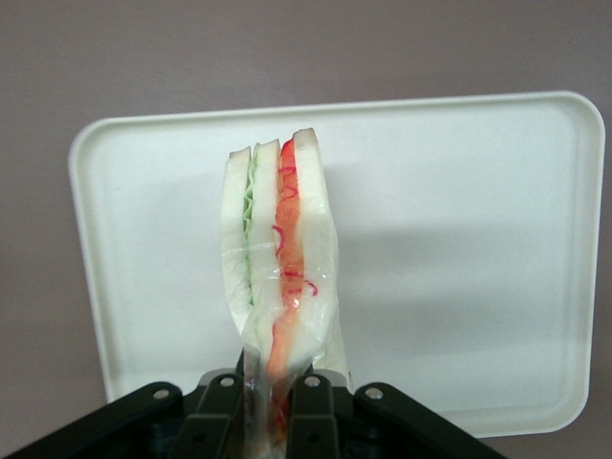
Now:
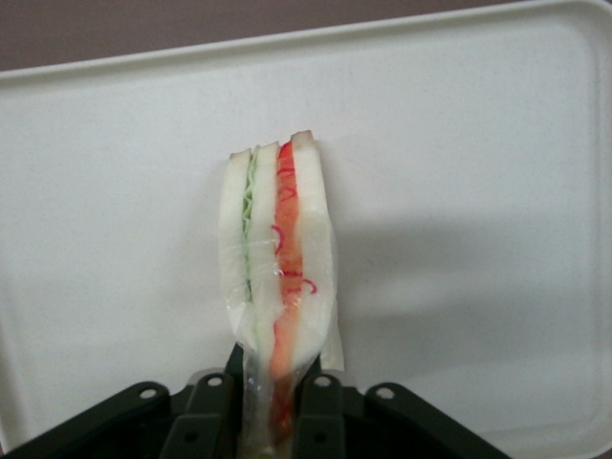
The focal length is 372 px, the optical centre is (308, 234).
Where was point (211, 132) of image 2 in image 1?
hidden
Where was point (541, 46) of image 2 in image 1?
[539, 122]
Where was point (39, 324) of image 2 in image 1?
[141, 304]
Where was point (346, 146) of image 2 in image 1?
[390, 185]
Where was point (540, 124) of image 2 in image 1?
[534, 179]
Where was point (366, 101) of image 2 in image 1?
[407, 153]
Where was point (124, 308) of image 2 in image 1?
[208, 296]
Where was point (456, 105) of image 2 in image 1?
[474, 161]
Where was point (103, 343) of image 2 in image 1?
[189, 322]
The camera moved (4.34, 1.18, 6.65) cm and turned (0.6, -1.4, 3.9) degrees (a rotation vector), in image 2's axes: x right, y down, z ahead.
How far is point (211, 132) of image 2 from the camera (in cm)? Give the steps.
In image 1: hidden, so can't triangulate
Depth by eye ≈ 20.5 cm
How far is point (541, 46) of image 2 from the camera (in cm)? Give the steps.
In image 1: (539, 122)
Lens distortion: small
Without the rotation = (539, 122) rotated by (-0.6, 1.4, -3.9) degrees = (543, 109)
Disparity in y = 109 - 46 = 63 px
Pixels from centre = 109 - 234 = -125 px
Depth = (focal length × move down - pixels from centre × move ahead) / disparity = (372 × 1.18 - (-125) × 6.65) / 63 = (438.96 - (-831.25)) / 63 = 1270.21 / 63 = 20.2 cm
